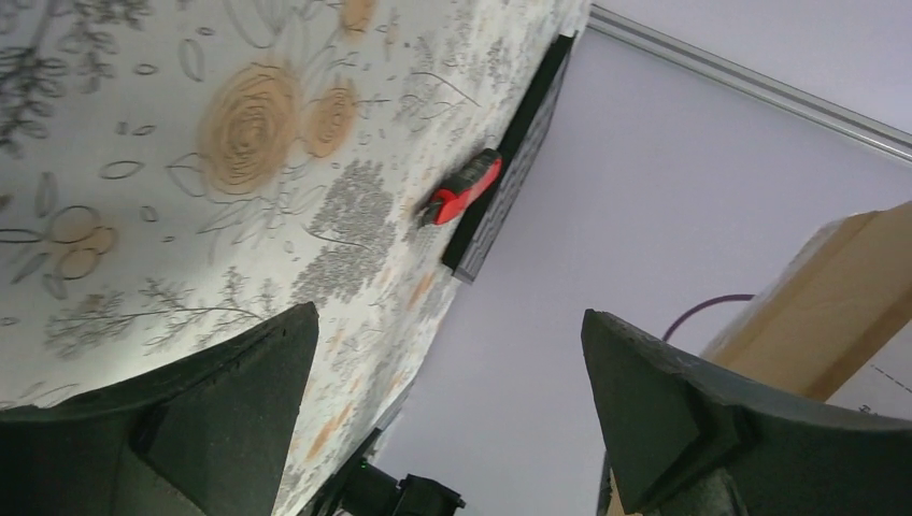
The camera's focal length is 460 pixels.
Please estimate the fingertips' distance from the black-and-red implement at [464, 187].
0.232m
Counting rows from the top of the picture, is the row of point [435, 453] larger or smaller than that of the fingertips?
larger
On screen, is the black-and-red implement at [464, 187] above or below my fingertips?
above
